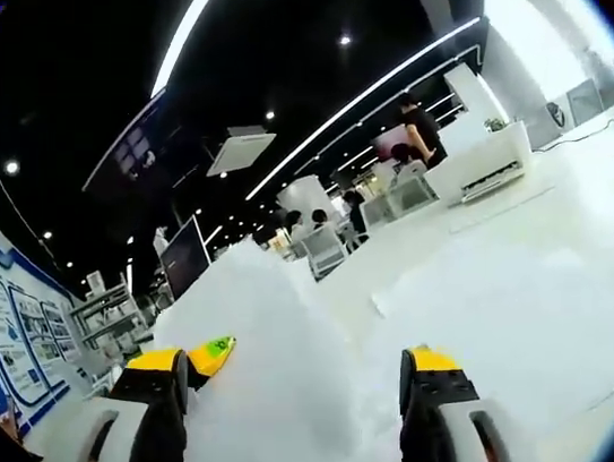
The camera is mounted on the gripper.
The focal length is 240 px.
- I want to know how far the white printer at (484, 164) is from the camera. (Unit: centimeters)
- 60.3 centimetres.
- If you measured straight from the spot at pixel (457, 387) to the spot at pixel (100, 293) with a ruler, what would you get? (Unit: centimeters)
- 488.1 centimetres.
- Pick the nearer of the spot at pixel (100, 293) and the spot at pixel (457, 387).
- The spot at pixel (457, 387).
- Please identify which of the spot at pixel (413, 57) and the spot at pixel (375, 311) is nearest the camera.
- The spot at pixel (375, 311).
- between the spot at pixel (236, 374) and the spot at pixel (354, 280) which is further from camera
- The spot at pixel (354, 280).
- The spot at pixel (368, 315) and the white printer at (484, 164): distance? (Unit: centimeters)
- 65.5 centimetres.
- Under 60 centimetres from the camera, the spot at pixel (368, 315)? True or false?
- True.
